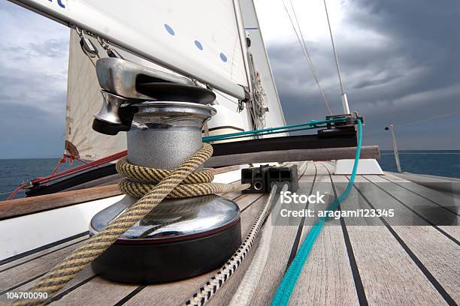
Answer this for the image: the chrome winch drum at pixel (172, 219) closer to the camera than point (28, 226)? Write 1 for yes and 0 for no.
1
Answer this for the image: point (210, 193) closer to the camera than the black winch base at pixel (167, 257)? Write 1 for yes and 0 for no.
0
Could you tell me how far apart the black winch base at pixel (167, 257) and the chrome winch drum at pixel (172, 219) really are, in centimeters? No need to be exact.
My estimate is 4 cm.
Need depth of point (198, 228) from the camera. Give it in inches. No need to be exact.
About 14 in.
